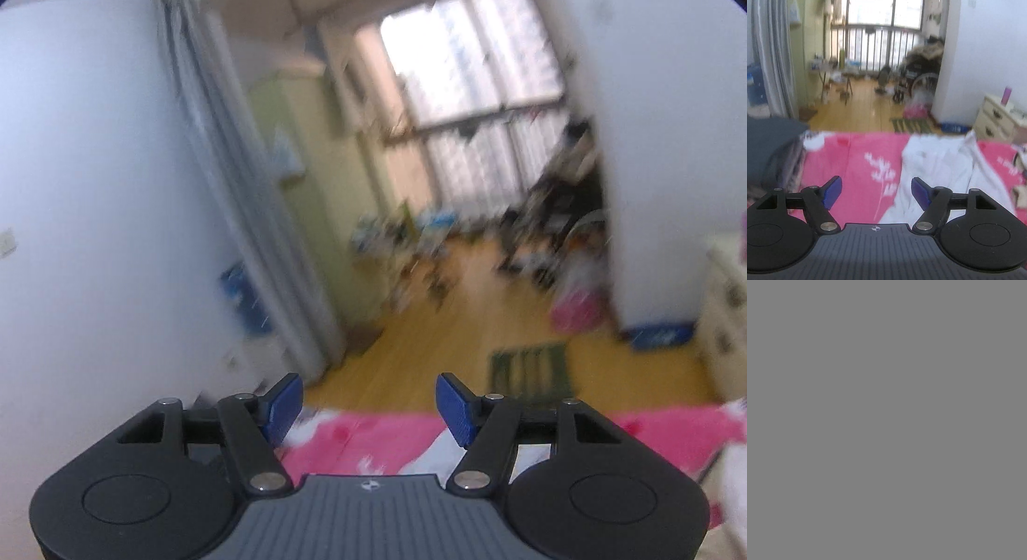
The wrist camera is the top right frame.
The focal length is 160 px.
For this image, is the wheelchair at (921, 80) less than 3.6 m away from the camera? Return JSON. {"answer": true}
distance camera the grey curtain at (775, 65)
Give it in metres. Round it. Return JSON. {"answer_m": 0.98}
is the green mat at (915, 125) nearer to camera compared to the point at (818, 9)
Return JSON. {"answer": true}
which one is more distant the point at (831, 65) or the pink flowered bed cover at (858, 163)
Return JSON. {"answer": "point at (831, 65)"}
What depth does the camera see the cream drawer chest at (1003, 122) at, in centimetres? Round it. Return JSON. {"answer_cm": 103}
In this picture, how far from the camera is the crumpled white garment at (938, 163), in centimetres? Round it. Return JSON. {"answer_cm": 51}
